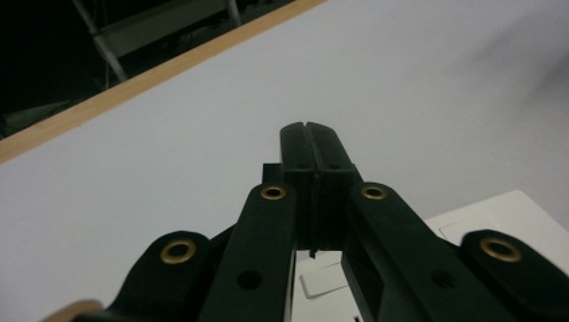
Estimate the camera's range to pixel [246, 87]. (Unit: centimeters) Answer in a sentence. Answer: In camera coordinates, pixel [246, 87] has a depth of 36.7 centimeters.
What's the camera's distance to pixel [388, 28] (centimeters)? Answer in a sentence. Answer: The estimated depth of pixel [388, 28] from the camera is 42.0 centimeters.
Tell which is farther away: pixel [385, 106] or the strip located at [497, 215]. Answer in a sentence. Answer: Of the pair pixel [385, 106] and the strip located at [497, 215], the one farther out is pixel [385, 106].
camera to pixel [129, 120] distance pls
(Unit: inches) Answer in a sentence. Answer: Looking through the camera, pixel [129, 120] is about 14.1 inches away.
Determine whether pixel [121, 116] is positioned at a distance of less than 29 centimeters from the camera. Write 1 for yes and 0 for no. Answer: 0
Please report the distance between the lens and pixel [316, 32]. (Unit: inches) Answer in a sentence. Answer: Relative to the camera, pixel [316, 32] sits at a depth of 17.6 inches.
